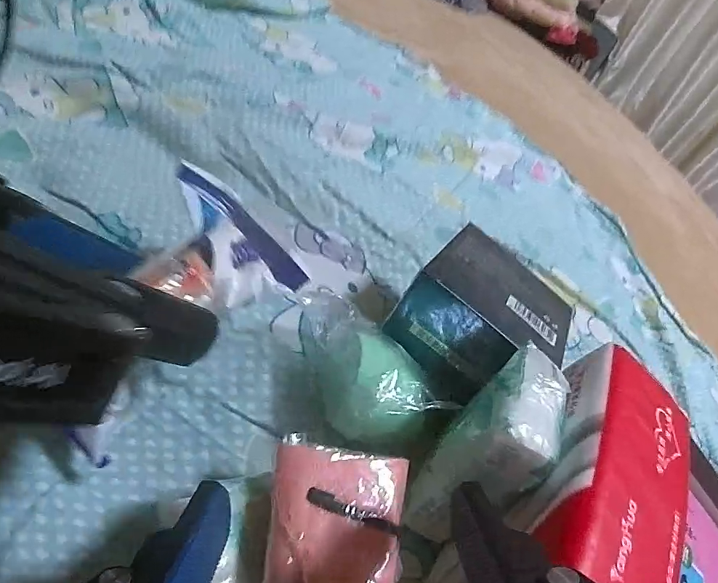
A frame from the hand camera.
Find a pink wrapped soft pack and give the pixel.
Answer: x=332, y=573
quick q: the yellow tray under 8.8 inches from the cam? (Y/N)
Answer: I'd need a view that shows the yellow tray, and this one doesn't.
